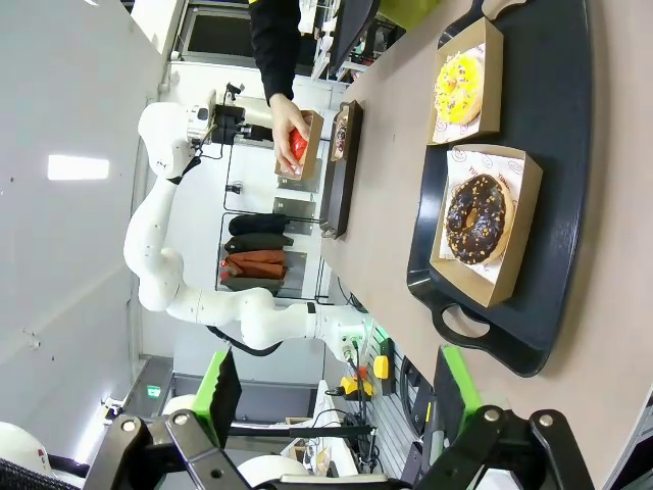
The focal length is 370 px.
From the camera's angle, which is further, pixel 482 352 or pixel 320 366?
pixel 320 366

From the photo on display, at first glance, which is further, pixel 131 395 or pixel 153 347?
pixel 153 347

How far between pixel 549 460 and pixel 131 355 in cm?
457.2

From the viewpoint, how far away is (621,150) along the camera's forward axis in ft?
0.687

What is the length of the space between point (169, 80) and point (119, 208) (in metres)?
1.708

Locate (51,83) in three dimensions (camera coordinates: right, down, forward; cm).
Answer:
(-175.8, -108.4, 170.1)

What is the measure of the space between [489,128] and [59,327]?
2943 millimetres

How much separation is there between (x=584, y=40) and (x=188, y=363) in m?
4.813

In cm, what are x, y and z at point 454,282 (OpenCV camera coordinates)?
(13.7, 3.1, 38.3)

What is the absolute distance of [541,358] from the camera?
25.8 cm

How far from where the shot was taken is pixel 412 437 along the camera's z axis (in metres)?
0.769

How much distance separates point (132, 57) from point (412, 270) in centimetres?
353.4

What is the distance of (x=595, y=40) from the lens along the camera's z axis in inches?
8.68

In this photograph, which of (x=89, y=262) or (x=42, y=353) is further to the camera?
(x=89, y=262)

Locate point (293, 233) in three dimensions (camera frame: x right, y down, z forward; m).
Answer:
(-0.411, -0.243, 4.404)

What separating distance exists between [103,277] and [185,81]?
243.2cm

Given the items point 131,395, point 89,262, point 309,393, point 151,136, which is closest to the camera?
point 151,136

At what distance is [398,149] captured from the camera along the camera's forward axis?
0.674 m

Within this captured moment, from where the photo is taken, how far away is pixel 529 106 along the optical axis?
31.4 centimetres

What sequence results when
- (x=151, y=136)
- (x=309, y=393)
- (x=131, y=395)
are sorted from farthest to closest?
1. (x=309, y=393)
2. (x=131, y=395)
3. (x=151, y=136)

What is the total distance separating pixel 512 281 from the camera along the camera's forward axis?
1.044ft

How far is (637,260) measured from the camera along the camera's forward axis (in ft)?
0.641

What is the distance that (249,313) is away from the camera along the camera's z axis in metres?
1.077
